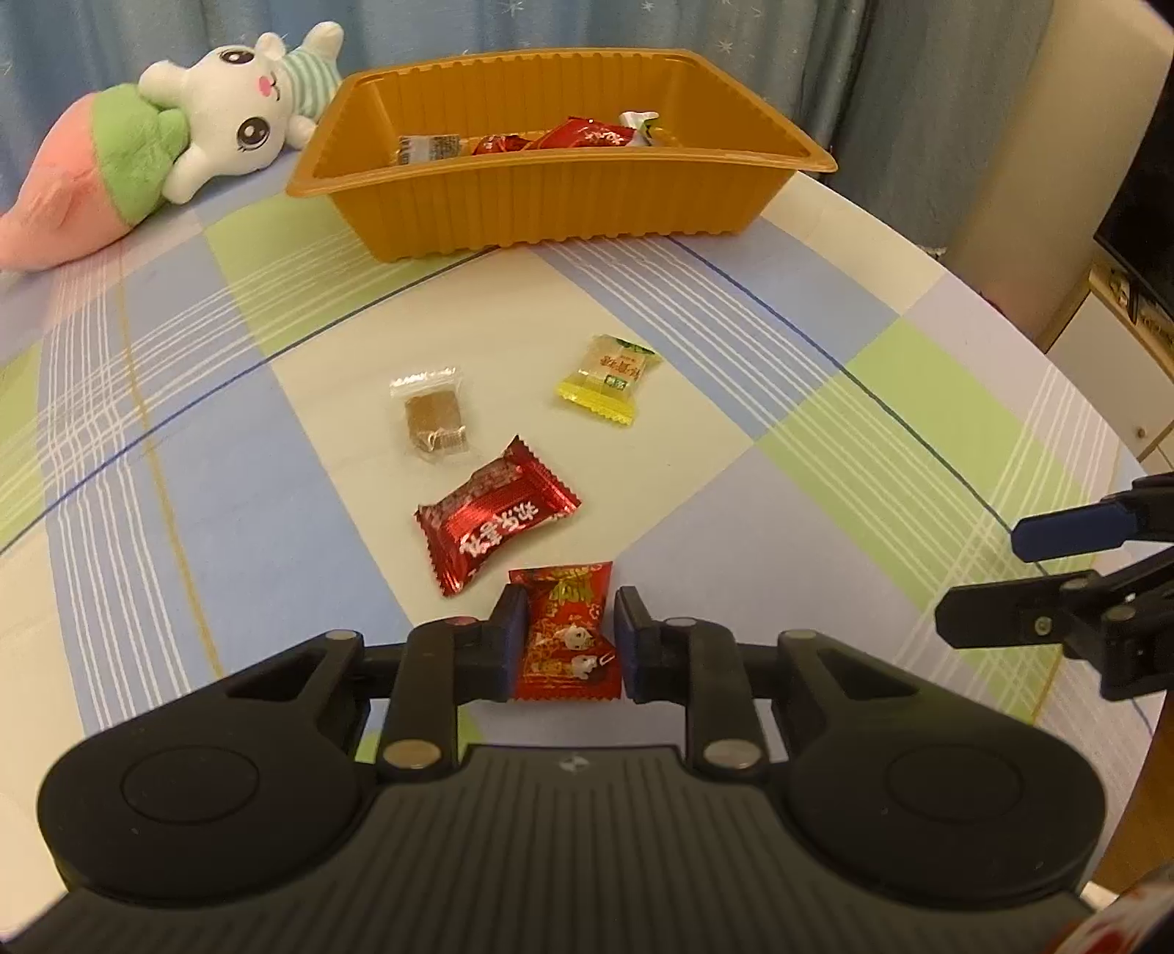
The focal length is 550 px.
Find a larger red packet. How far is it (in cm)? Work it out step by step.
Position in the image: (496, 514)
Endpoints: (429, 554), (551, 470)
Size in pixels = sqrt((551 - 429)**2 + (554 - 470)**2) = 148 px
Physical size ~ 5.0 cm
Distance from the camera = focal length * physical size / size in pixels = 550 * 5.0 / 148 = 18.6 cm
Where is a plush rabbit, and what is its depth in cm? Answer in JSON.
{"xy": [228, 111], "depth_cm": 28.8}
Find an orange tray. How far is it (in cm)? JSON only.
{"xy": [558, 206], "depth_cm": 25.2}
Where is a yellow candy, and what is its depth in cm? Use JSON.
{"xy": [606, 379], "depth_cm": 21.6}
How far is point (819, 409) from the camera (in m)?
0.23
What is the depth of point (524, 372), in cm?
23.0
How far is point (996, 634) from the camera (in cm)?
11.7
